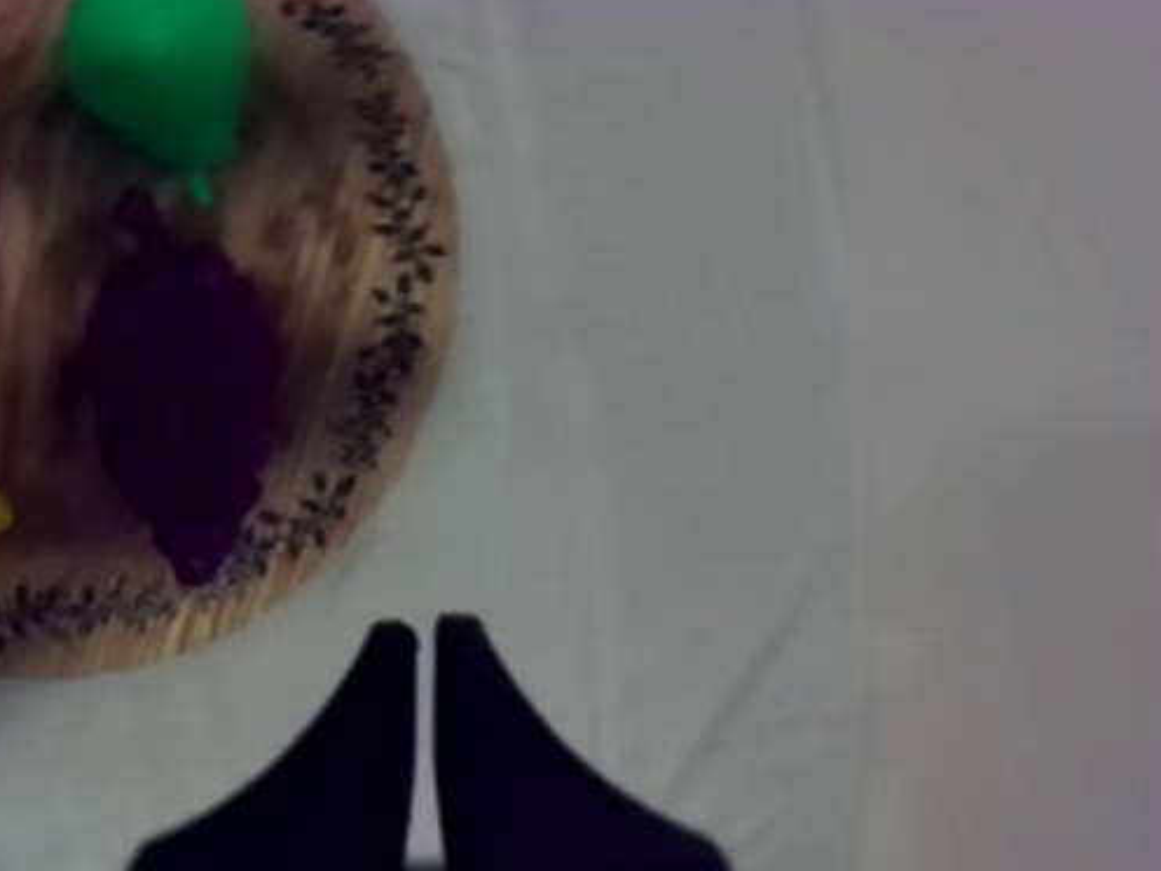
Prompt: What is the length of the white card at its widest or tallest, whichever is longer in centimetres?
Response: I'd need a view that shows the white card, and this one doesn't.

Prompt: grapes visible? (Y/N)
Response: Y.

